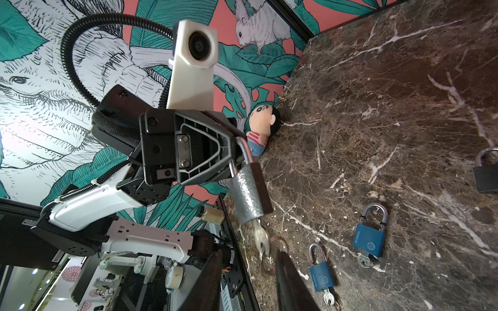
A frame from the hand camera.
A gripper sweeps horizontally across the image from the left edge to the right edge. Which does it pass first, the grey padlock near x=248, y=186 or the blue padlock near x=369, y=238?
the grey padlock
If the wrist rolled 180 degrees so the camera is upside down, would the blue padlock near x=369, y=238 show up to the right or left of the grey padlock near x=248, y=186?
left
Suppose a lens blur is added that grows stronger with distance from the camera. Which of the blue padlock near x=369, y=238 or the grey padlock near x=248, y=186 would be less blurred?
the grey padlock
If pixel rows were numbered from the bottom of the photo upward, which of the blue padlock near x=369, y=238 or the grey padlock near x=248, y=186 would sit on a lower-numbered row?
the blue padlock
